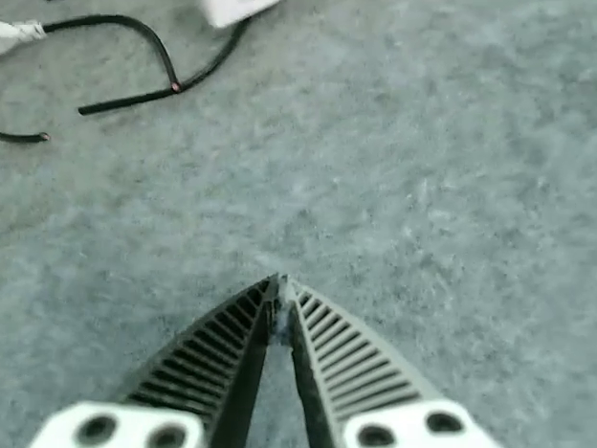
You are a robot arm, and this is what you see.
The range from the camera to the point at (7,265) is 202 millimetres.
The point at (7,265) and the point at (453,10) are 232 millimetres apart.
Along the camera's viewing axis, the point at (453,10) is 189 millimetres out.
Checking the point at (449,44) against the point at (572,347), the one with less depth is the point at (572,347).
